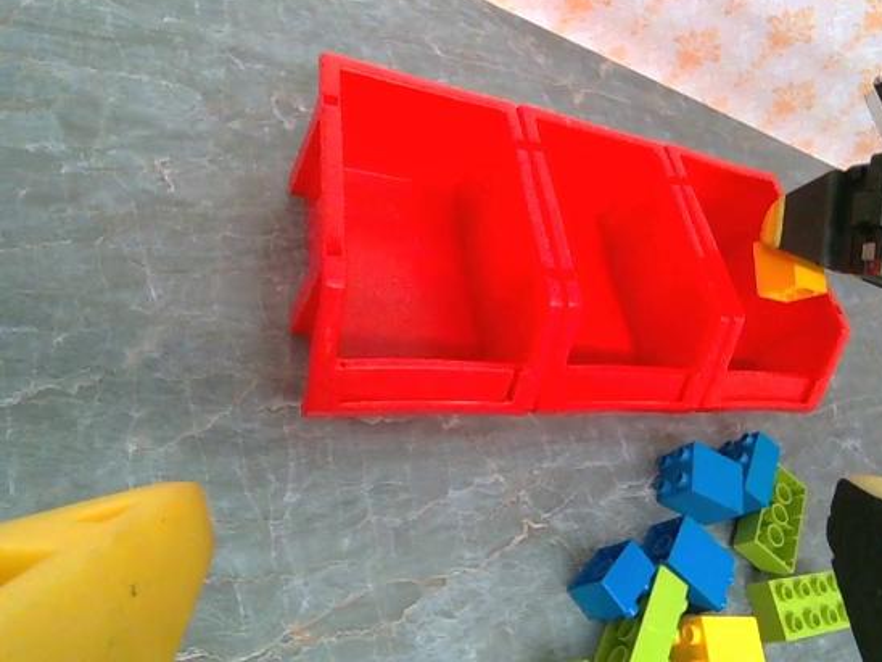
The long lime green brick at x=766, y=537 is where the blue brick at x=609, y=588 has to end up. Which way does it move, left or right?
right
Quick check: is the blue lego at x=678, y=542 within 0.4 m of the fingertips on the gripper, as the crow flies? Answer yes or no.
yes
If the goal is to close the gap to the long lime green brick at x=766, y=537, should the gripper travel up or down in the image?
down
